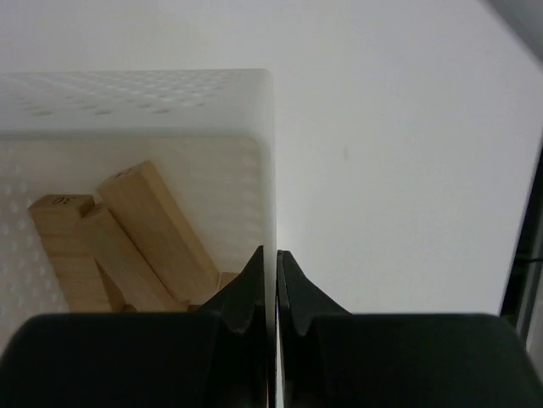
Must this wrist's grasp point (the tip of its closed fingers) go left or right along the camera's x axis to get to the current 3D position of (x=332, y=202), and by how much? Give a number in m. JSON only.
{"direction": "right", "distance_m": 0.053}

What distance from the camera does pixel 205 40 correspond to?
0.256m

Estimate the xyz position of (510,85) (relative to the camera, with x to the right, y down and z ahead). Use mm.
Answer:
(297, -157, 422)

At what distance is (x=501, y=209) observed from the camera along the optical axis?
421mm

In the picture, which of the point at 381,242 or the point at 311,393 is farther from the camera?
the point at 381,242

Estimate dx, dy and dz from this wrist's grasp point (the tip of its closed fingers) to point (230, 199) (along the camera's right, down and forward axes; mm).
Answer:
(-25, -27, 46)

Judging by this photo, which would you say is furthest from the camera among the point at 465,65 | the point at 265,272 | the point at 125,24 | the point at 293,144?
the point at 465,65

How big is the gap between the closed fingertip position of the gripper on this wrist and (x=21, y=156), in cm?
14.5

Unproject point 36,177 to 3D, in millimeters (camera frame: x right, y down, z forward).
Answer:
(-131, -17, 180)

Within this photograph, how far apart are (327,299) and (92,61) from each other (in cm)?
23.0

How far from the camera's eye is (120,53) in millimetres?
231

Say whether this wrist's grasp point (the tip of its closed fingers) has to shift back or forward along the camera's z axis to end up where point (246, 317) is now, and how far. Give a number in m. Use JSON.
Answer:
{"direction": "back", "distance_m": 0.074}

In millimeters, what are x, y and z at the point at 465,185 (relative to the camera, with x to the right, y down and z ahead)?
(221, -26, 390)

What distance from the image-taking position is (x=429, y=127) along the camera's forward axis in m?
0.361

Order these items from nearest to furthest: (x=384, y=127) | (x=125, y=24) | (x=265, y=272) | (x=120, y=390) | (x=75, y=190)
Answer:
(x=120, y=390) < (x=265, y=272) < (x=75, y=190) < (x=125, y=24) < (x=384, y=127)

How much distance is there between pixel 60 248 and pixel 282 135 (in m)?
0.183

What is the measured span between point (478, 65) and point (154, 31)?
365 mm

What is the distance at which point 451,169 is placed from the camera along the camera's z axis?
37.8cm

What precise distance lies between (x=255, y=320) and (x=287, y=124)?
235 millimetres

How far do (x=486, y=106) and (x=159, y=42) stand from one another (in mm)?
377

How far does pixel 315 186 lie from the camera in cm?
30.2

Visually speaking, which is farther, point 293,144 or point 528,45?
point 528,45

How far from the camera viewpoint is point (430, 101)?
0.361 metres

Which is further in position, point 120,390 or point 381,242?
point 381,242

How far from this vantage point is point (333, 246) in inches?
12.30

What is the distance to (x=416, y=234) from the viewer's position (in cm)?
35.8

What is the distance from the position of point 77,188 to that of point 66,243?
0.031 meters
